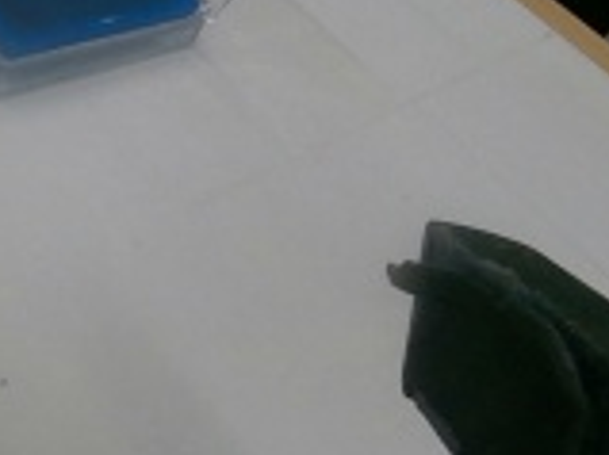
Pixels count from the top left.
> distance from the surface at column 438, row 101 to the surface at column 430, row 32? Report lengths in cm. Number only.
5.2
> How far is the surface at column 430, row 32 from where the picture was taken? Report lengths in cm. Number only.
38.4
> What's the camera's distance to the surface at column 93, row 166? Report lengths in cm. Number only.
22.3
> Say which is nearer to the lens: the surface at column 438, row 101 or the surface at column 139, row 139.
surface at column 139, row 139
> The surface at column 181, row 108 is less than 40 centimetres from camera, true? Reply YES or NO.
YES
